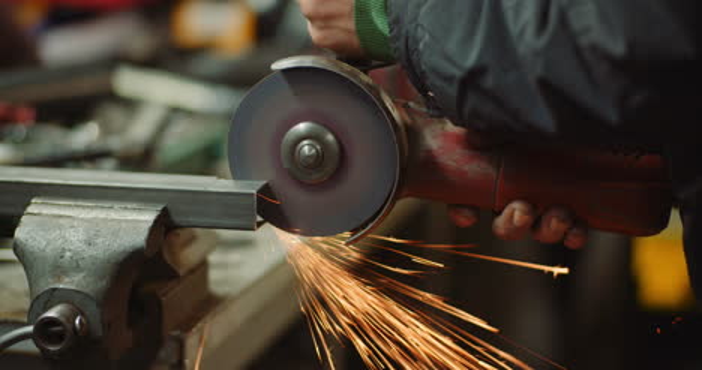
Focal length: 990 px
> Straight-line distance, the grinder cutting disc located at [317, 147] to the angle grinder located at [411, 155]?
7.0 centimetres
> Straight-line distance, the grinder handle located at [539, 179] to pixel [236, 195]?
21.5 centimetres
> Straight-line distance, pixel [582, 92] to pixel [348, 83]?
16.8 centimetres
